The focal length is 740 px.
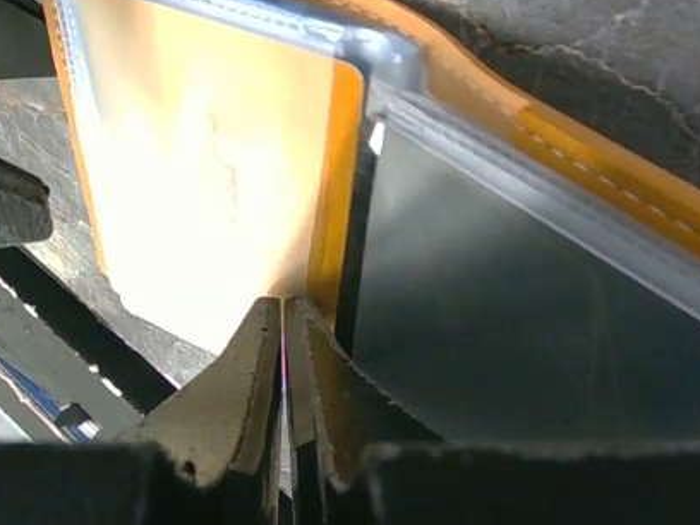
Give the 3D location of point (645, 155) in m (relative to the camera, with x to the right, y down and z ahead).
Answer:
(0.037, -0.014, 0.096)

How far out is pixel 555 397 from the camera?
11.2 centimetres

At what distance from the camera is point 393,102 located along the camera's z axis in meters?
0.10

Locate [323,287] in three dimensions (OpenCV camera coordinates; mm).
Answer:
(-5, 4, 134)

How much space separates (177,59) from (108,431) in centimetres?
19.9

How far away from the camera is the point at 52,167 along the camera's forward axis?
7.55 inches

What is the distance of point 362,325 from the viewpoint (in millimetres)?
131

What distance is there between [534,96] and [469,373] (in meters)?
0.04

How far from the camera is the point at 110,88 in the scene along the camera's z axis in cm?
13.4

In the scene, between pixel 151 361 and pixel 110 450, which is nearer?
pixel 110 450

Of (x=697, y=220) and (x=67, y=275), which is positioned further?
(x=67, y=275)

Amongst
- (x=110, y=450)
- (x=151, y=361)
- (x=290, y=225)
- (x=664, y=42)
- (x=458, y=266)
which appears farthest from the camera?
(x=151, y=361)

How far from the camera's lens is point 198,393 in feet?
0.31

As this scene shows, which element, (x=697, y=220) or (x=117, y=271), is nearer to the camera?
(x=697, y=220)

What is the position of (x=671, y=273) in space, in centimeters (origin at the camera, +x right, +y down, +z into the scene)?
(3.8, 0.1, 9.1)

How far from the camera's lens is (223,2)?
109 mm

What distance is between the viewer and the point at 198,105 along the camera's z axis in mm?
125

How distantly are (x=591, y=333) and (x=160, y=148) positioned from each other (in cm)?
8.3

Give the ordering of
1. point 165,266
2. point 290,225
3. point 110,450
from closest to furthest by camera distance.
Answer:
point 110,450, point 290,225, point 165,266

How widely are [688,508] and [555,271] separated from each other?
0.07 metres

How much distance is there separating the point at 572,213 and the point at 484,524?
2.65 inches

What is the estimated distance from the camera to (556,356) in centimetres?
10.7

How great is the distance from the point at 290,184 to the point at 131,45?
1.46 inches
